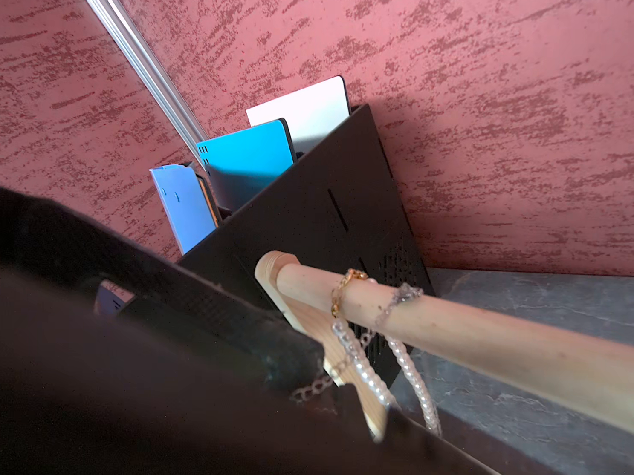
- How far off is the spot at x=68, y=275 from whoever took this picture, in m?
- 0.071 m
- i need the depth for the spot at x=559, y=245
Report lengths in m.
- 0.333 m
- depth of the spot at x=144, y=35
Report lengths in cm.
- 52.3 cm
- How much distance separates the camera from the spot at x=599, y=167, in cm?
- 26.3 cm
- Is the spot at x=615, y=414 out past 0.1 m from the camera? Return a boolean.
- false
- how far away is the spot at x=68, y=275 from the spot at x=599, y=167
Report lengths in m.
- 0.394 m
